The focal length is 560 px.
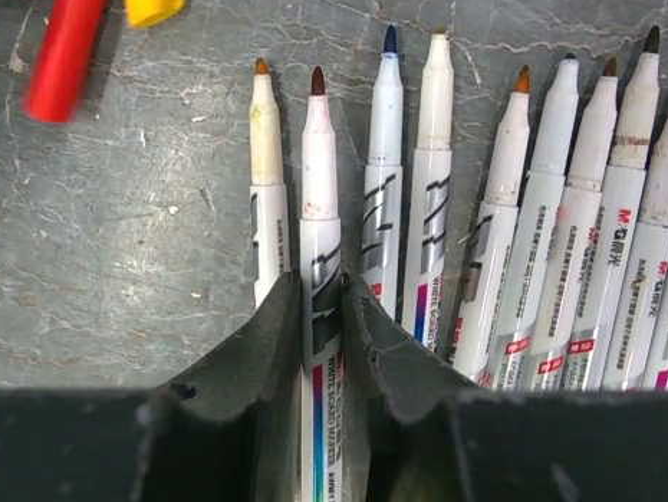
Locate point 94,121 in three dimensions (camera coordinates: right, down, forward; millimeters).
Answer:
(-68, -37, 157)

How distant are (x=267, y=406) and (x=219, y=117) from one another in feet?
0.346

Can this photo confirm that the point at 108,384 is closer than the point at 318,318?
No

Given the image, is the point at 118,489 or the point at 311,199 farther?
the point at 311,199

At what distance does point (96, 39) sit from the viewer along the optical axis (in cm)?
15.2

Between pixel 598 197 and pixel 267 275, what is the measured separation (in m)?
0.089

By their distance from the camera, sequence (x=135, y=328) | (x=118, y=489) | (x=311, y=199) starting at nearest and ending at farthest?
(x=118, y=489), (x=311, y=199), (x=135, y=328)

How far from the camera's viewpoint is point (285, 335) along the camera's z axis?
0.101m

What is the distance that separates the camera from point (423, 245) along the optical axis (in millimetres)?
149

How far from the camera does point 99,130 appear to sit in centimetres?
15.7

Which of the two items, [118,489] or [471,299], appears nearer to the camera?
[118,489]

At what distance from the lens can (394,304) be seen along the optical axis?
156 mm

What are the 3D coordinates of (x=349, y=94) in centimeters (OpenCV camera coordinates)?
(0.4, -4.3, 15.1)

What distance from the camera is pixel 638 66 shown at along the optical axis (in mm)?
140

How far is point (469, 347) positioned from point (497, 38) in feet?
0.272

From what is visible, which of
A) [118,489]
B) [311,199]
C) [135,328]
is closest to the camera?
[118,489]

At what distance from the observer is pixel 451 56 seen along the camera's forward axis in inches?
5.80

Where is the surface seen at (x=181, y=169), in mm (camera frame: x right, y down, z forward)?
(-43, -23, 158)

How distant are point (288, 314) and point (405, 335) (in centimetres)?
2.5

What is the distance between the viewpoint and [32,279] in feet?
0.548

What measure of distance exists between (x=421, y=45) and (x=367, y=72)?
16 mm

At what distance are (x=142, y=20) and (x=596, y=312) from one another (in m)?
0.142

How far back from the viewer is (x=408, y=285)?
0.502 ft
